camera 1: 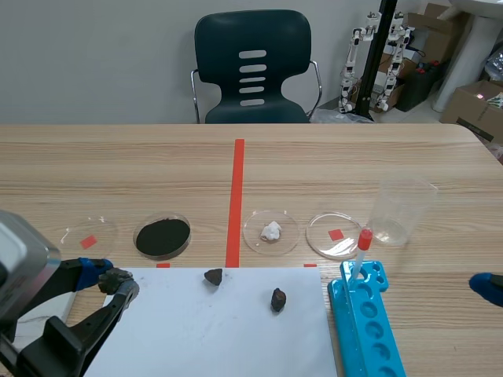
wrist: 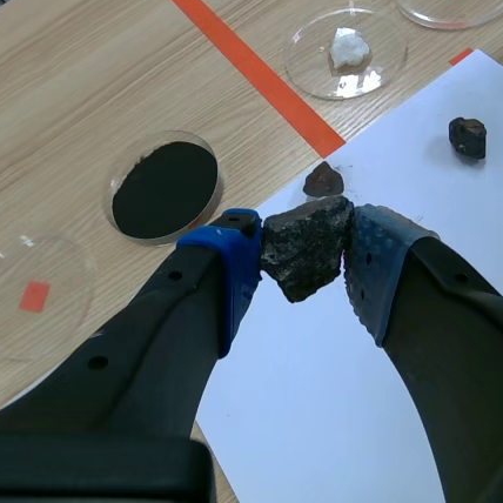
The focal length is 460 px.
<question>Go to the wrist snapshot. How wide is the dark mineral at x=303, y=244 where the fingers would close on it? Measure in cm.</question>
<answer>2.7 centimeters</answer>
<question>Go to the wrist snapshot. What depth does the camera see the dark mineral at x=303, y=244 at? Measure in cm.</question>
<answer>13.1 centimeters</answer>
